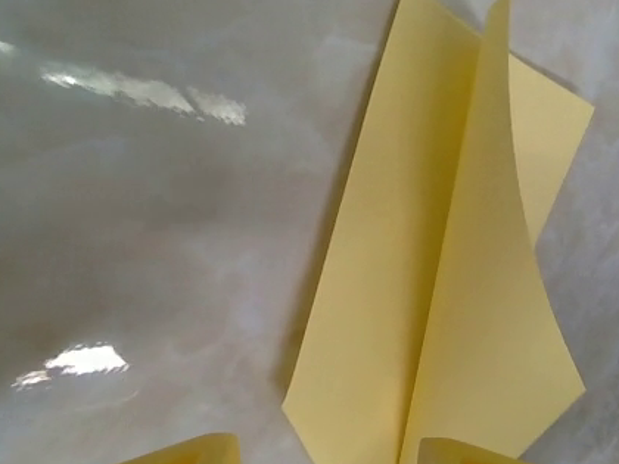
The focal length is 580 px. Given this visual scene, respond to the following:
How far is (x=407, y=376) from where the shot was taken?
0.17 meters

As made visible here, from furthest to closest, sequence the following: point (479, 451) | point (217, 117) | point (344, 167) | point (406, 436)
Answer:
point (406, 436)
point (344, 167)
point (217, 117)
point (479, 451)

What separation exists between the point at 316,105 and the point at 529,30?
7.6 centimetres

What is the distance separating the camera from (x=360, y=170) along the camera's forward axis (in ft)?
0.44

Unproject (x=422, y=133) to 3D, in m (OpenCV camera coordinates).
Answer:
(0.028, -0.024, 0.142)

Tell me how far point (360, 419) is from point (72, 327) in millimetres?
93

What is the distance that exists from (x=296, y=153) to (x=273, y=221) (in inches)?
0.58

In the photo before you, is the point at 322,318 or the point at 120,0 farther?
the point at 322,318

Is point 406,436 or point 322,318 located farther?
point 406,436

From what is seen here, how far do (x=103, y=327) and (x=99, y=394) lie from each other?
0.54 inches

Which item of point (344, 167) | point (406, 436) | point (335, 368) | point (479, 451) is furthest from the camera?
point (406, 436)

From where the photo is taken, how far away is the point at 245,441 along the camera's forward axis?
138 millimetres

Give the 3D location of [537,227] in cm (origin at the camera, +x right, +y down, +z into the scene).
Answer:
(7.8, -0.1, 19.6)

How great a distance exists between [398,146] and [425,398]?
0.250ft

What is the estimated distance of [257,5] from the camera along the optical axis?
103 millimetres

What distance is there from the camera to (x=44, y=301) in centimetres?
9.6

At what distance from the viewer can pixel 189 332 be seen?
117 millimetres

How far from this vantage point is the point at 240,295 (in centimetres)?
12.3

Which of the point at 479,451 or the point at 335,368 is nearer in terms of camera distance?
the point at 479,451

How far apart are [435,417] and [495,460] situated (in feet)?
0.29

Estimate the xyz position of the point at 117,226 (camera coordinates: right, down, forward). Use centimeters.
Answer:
(-3.3, -0.1, 10.0)

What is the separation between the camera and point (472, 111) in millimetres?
138

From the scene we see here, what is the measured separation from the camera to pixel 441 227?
160 millimetres
